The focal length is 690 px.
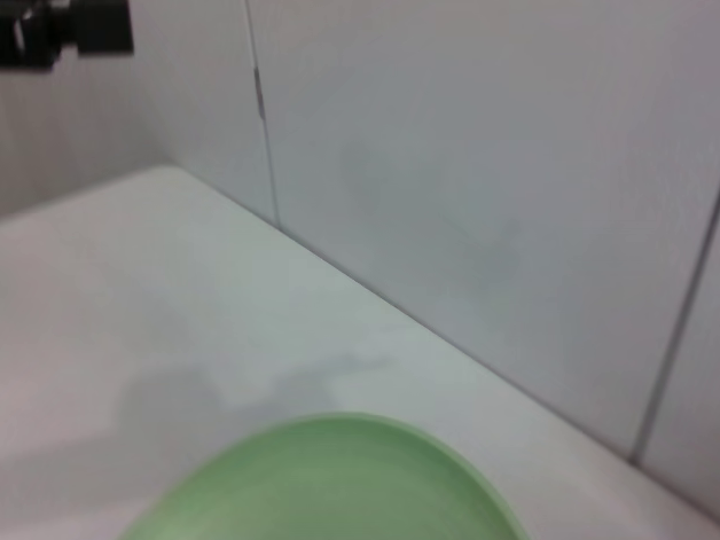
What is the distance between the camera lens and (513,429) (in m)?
0.479

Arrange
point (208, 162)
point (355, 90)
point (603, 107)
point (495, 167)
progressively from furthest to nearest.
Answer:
point (208, 162) → point (355, 90) → point (495, 167) → point (603, 107)

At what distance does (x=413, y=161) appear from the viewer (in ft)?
1.624

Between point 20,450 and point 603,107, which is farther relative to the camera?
point 20,450

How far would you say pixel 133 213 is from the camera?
2.448ft

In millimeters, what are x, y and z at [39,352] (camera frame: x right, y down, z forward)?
(-256, 66, 564)

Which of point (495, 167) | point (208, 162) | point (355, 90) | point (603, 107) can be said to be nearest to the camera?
point (603, 107)

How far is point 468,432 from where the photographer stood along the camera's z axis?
1.569ft

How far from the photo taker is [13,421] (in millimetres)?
502

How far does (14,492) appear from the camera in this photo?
0.451 metres

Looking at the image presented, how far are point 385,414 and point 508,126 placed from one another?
0.713ft

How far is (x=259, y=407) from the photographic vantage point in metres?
0.503

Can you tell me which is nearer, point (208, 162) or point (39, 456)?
point (39, 456)

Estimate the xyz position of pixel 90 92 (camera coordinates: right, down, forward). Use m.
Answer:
(-0.368, -0.242, 0.960)

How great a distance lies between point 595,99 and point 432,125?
127mm

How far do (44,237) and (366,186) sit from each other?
36.3 cm

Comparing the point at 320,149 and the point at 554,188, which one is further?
the point at 320,149

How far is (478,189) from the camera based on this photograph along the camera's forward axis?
17.92 inches

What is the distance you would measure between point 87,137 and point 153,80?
328 mm

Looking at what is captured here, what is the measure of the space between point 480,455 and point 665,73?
0.859 ft

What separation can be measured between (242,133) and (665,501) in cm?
47.9

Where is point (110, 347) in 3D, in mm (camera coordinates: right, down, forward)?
(-200, 63, 564)

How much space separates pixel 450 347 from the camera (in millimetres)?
548
